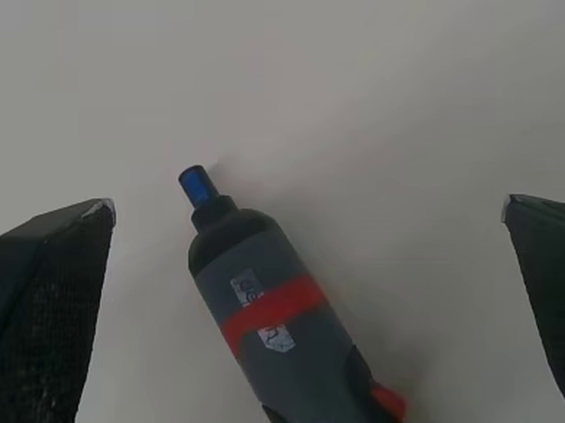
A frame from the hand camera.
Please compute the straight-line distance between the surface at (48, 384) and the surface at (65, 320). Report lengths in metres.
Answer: 0.009 m
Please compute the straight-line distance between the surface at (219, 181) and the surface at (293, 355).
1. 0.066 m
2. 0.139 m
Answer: 1. 0.066 m
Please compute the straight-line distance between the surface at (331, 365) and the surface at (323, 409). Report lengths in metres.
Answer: 0.010 m
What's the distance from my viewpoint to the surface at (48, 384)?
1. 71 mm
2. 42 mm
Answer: 1. 71 mm
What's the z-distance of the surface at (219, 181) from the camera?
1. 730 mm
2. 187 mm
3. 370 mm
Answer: 2. 187 mm
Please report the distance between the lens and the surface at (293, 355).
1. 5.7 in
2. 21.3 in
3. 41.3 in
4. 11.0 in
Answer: 1. 5.7 in
